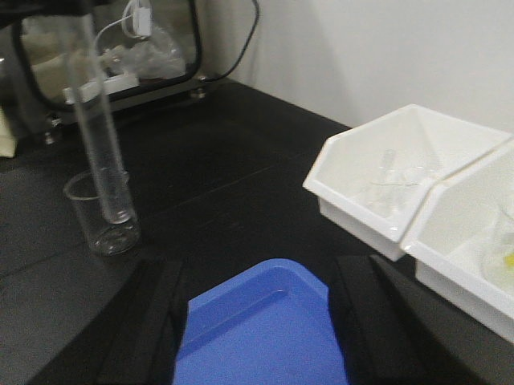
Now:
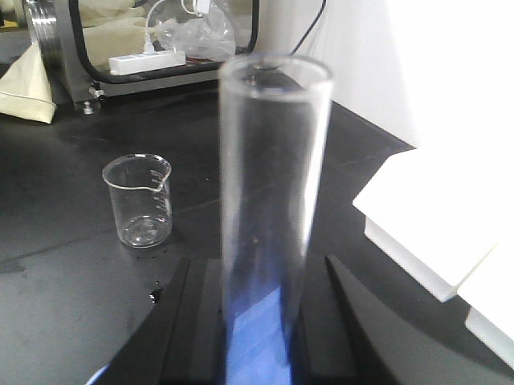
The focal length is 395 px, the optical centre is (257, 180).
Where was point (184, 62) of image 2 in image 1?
[137, 83]
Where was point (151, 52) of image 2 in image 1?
[103, 78]
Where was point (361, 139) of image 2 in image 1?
[311, 131]
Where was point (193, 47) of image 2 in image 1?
[144, 69]
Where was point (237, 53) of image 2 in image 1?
[187, 69]
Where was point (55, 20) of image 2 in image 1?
[3, 60]
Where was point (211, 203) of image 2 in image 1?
[177, 206]
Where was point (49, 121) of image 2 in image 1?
[12, 155]
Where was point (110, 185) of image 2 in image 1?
[72, 200]
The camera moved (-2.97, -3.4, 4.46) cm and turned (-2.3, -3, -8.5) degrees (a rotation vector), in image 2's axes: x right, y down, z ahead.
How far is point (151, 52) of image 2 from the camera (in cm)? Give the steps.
In image 1: (103, 78)
Lens distortion: small
Corrected for the turn = (103, 78) rotated by (2.3, 3, 8.5) degrees = (142, 43)
Parallax in x = 142 − 151 = -9 px, too small to triangulate
Depth ≈ 84.2 cm
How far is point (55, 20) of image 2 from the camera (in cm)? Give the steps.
In image 1: (3, 60)
Lens distortion: small
Corrected for the turn = (3, 60) rotated by (2.3, 3, 8.5) degrees = (49, 12)
Parallax in y = 12 − 20 = -8 px, too small to triangulate
Depth ≈ 65.6 cm
